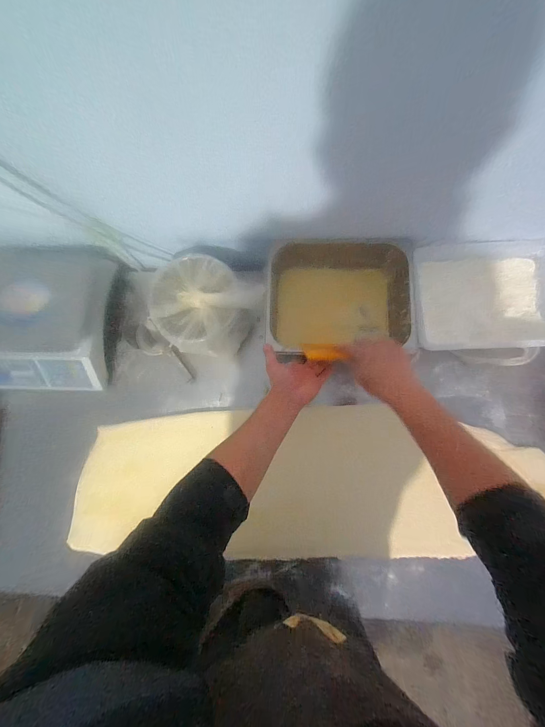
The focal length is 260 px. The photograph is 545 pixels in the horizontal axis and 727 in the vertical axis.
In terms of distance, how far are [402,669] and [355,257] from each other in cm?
168.1

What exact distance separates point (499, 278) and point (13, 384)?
119.0cm

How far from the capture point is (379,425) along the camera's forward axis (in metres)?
0.677

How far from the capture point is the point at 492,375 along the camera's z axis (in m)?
0.636

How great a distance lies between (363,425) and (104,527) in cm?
68.3

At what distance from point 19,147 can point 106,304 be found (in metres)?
0.304

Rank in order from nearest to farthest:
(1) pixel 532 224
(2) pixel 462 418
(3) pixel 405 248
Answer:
(3) pixel 405 248
(2) pixel 462 418
(1) pixel 532 224

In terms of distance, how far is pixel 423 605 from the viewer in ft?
1.791

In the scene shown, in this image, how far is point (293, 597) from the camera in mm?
561

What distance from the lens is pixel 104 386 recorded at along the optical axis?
0.660 meters

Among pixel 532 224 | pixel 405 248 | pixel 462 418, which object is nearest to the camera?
pixel 405 248

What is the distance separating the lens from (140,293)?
0.720 meters

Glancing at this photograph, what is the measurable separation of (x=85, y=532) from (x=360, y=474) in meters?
0.678

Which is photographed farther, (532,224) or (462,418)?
(532,224)

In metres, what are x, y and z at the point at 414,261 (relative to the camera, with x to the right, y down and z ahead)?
(0.311, -0.223, 0.581)

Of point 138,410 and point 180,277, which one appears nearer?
point 180,277

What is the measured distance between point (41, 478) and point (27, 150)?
2.518 ft

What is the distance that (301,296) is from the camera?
2.226 feet

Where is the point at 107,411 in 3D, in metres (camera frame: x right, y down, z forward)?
(-0.419, 0.123, 0.673)

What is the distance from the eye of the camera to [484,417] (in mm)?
624

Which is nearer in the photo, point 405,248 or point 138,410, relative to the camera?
point 405,248

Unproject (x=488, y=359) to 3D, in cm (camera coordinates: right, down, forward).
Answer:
(50.4, -0.9, 61.7)

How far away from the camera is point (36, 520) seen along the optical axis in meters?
0.730
